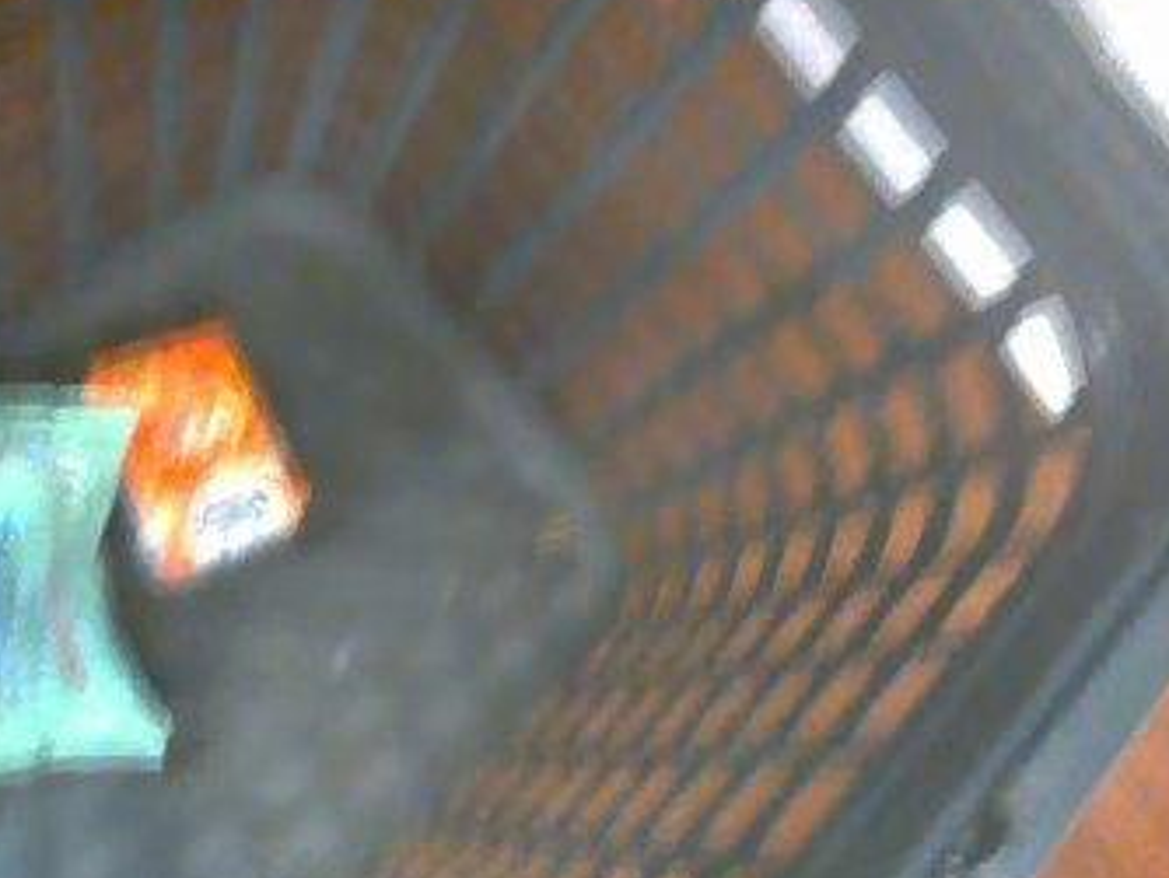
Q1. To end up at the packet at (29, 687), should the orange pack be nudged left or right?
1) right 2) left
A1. 2

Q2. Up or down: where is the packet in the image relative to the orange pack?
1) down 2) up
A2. 1

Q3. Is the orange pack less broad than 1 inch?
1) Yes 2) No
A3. 2

